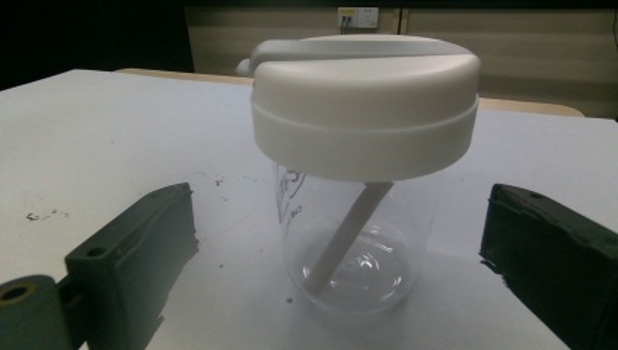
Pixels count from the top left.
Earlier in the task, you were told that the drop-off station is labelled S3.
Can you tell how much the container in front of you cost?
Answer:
No, I can't tell its price from the photo.
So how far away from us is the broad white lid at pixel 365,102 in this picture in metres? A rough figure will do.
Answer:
0.08 meters
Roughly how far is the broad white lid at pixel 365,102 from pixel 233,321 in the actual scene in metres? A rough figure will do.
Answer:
0.12 meters
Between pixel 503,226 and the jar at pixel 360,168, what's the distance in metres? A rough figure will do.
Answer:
0.04 meters
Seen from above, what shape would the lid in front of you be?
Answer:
Round.
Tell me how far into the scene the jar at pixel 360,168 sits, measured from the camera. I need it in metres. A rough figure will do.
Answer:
0.09 meters
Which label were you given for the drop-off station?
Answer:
The drop-off station is labelled S3.
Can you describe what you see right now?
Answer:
A clear container with a white lid and a straw-like tube inside stands on a white table between two dark gripper fingers.
